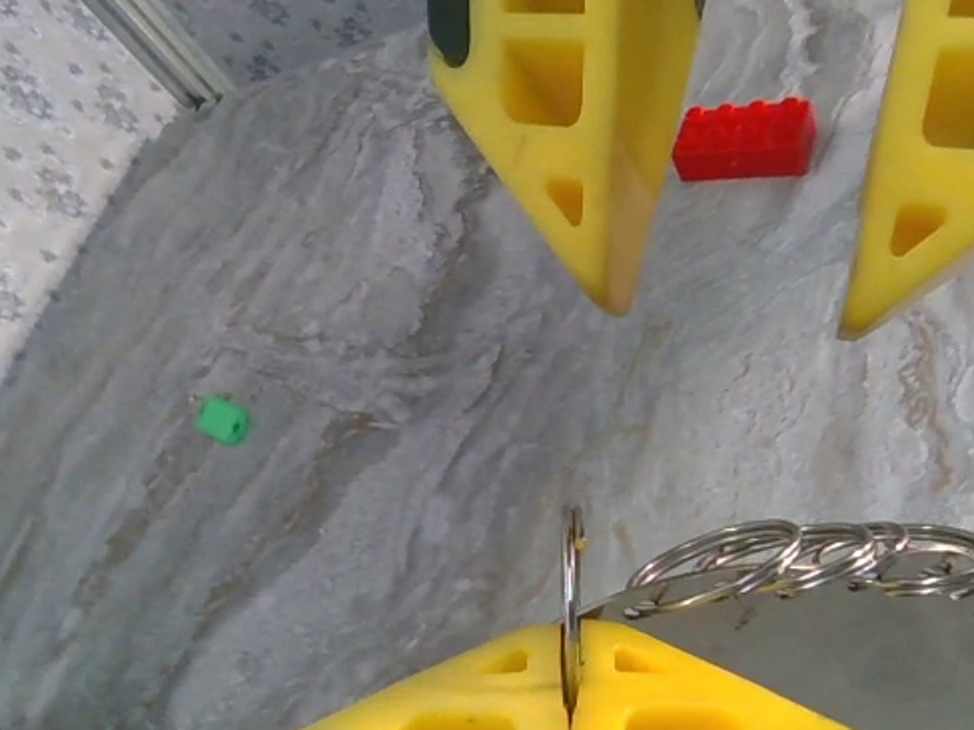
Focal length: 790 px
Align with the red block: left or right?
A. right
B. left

A. right

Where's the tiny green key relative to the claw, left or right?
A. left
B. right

A. left

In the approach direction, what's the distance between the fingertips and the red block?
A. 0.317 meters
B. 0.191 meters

A. 0.317 meters

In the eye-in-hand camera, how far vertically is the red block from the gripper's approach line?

0.014 meters up

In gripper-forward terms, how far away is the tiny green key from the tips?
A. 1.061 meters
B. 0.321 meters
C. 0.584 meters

B. 0.321 meters

